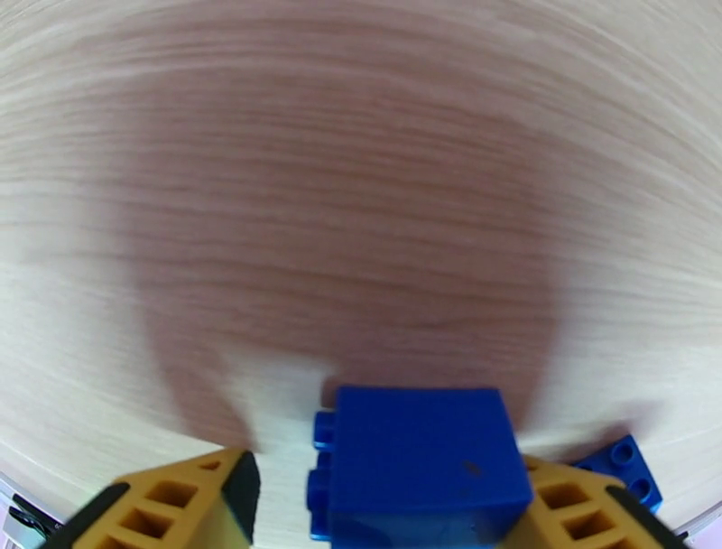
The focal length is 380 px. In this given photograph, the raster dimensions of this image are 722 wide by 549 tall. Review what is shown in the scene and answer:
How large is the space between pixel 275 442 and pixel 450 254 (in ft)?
0.221

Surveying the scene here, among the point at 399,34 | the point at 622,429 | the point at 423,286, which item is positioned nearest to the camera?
the point at 399,34

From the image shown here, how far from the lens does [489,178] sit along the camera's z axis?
0.201ft

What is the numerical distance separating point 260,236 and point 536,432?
3.49 inches

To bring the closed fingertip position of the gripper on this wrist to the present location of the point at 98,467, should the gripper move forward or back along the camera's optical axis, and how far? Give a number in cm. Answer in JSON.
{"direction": "forward", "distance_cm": 2.2}

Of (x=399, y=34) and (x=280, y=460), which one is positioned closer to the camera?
(x=399, y=34)

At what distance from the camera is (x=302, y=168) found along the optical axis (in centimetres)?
6.1

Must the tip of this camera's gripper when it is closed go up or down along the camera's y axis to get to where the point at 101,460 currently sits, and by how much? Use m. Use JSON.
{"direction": "down", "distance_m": 0.023}

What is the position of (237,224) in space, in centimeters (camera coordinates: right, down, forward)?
(-2.3, -1.0, 6.5)

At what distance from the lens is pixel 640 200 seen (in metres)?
0.062

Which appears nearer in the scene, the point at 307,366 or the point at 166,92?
the point at 166,92

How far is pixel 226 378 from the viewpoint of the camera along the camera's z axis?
0.083m

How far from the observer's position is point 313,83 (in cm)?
5.4

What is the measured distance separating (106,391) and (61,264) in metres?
0.041

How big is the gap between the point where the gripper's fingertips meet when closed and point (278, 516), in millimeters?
57

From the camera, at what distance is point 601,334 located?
77 mm

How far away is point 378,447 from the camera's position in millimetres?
67

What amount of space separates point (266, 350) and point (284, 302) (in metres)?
0.013

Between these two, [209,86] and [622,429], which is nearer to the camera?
[209,86]

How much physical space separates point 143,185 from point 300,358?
1.90 inches

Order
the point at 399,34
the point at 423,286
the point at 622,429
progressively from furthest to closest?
the point at 622,429 > the point at 423,286 > the point at 399,34

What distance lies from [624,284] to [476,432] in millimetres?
48

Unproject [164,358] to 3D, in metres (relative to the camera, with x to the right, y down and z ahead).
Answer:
(-0.048, 0.018, 0.081)

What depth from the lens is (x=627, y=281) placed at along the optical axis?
0.070 meters

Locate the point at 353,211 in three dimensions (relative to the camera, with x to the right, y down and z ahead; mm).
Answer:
(-2, -12, 64)

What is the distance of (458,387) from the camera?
0.275 feet

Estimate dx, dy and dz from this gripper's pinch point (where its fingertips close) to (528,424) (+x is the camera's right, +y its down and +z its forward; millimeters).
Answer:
(43, -9, 1)
